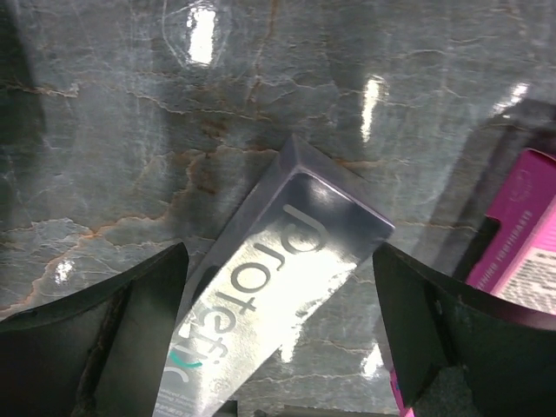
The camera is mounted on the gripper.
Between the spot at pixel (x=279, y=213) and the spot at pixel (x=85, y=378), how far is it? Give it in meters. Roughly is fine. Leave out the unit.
0.07
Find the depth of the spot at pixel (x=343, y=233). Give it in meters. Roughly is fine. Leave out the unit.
0.12
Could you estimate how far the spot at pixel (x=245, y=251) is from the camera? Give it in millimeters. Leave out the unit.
122
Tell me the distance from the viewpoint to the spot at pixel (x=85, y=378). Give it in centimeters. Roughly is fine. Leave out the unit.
8
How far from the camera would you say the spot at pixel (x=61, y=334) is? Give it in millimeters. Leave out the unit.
67
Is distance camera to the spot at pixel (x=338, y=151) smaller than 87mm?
No
